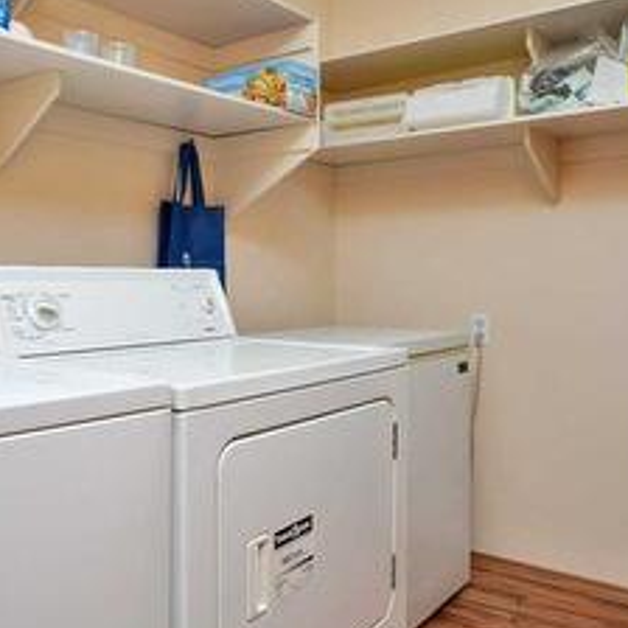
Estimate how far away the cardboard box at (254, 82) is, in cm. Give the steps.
Opposite edges: (206, 79), (316, 106)
Actual span ≈ 37.8 cm
Apparent span = sqrt((316 - 206)^2 + (106 - 79)^2) = 113 px
Focal length ≈ 680 px
Depth = focal length * actual span / apparent span = 680 * 37.8 / 113 = 227.5 cm
